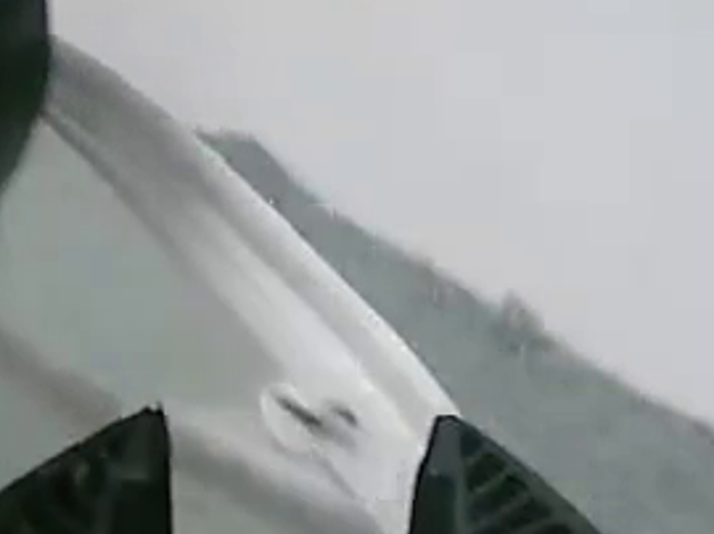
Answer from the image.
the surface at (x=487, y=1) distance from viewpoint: 59 cm
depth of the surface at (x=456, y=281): 60 cm
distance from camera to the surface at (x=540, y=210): 59 cm
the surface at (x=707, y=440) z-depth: 52 cm
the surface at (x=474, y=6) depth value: 60 cm
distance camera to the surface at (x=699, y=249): 53 cm
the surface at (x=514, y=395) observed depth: 52 cm
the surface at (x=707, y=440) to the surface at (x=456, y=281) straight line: 14 cm
